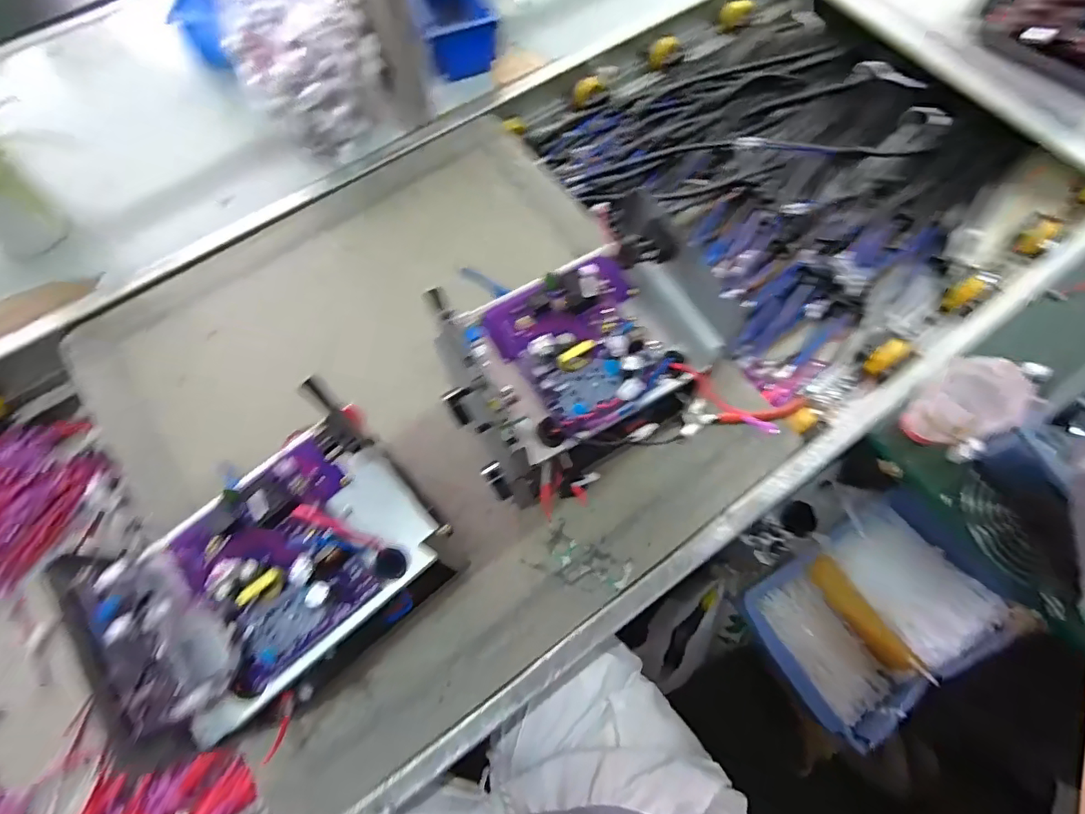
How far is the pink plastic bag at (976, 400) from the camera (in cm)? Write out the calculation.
Endpoints: (899, 426), (1031, 380)
Real size ≈ 13.4 cm
Size in the image = √((1031 - 899)² + (426 - 380)²) = 140 px
Focal length ≈ 540 px
Depth = focal length · real size / size in the image = 540 · 13.4 / 140 = 51.7 cm
